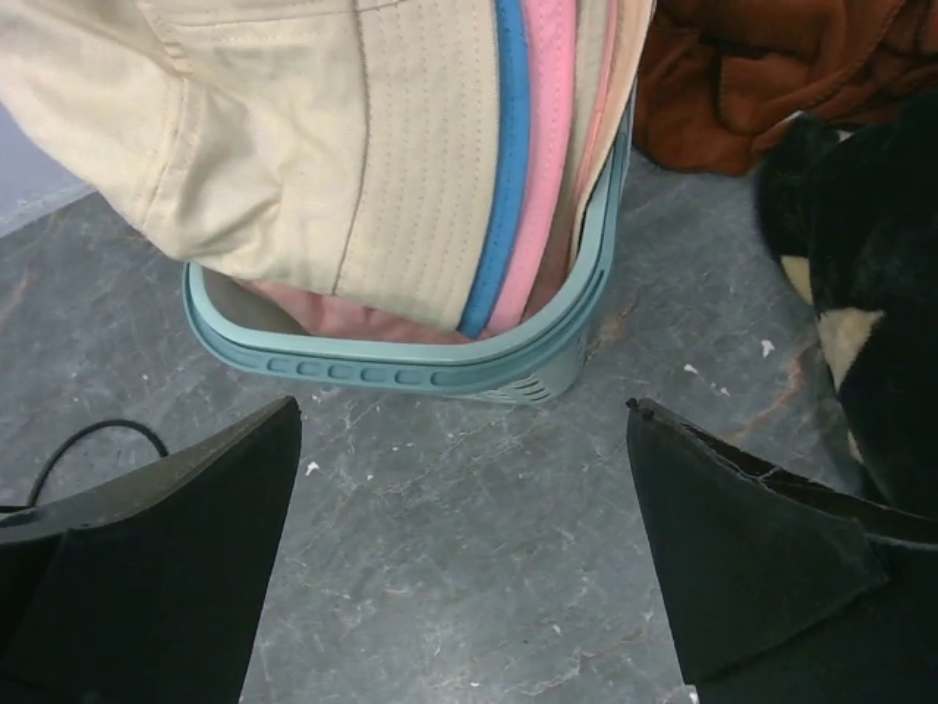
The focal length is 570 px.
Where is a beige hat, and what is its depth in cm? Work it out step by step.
Pixel: (298, 143)
Opposite edges: (65, 164), (496, 164)
Apparent size = 496 - 65 = 431 px
Real size ≈ 15.7 cm
Distance from the camera = focal length · real size / apparent size = 570 · 15.7 / 431 = 20.8 cm
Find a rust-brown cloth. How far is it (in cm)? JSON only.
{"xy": [730, 66], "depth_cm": 38.6}
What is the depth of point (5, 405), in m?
0.512
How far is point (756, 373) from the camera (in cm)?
35.0
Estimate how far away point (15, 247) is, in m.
0.573
